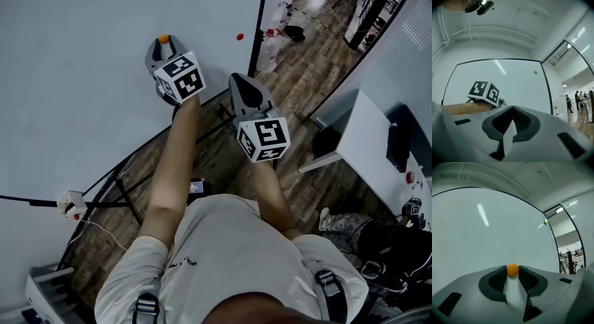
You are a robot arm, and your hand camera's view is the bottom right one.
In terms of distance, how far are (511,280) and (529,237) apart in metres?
0.145

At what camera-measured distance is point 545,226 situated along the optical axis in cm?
27.3

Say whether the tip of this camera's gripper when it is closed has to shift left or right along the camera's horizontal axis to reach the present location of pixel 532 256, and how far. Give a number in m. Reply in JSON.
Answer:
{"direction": "right", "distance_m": 0.057}

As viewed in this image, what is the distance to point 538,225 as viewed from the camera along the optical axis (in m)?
0.229

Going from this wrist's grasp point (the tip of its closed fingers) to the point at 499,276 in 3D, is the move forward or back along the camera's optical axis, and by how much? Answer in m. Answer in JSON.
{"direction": "back", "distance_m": 0.042}

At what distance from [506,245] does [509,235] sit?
31 millimetres

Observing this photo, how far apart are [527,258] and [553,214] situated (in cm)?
319.6

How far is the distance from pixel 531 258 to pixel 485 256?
13.2cm

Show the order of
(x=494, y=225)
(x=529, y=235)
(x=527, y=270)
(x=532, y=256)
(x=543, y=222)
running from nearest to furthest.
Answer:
(x=527, y=270) → (x=494, y=225) → (x=532, y=256) → (x=529, y=235) → (x=543, y=222)

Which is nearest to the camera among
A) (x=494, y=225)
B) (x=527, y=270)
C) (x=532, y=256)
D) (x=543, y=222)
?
(x=527, y=270)

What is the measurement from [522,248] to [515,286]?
10.5 cm

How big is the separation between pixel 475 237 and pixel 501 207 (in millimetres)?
142

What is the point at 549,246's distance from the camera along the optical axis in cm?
22.1

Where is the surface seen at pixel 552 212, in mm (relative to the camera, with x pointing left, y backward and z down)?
(-2067, -1791, -1605)

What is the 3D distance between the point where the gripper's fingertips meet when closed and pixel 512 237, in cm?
7.2

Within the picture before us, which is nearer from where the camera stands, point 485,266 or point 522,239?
point 485,266

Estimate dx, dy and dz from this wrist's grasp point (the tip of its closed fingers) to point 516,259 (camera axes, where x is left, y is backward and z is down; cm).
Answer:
(-0.1, -1.0, -0.9)

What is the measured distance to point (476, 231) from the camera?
0.095 meters

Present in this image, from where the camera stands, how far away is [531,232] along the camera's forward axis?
0.592ft

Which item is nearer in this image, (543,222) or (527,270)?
(527,270)

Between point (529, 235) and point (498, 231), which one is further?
point (529, 235)

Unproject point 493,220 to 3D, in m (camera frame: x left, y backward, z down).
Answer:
(0.056, -0.124, -0.066)

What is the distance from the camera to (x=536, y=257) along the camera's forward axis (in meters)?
0.153

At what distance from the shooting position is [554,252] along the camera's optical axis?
9.24 inches

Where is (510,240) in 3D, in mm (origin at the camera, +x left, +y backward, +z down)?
(6, -130, -7)

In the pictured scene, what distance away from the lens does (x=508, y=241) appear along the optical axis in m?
0.127

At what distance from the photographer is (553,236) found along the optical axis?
300mm
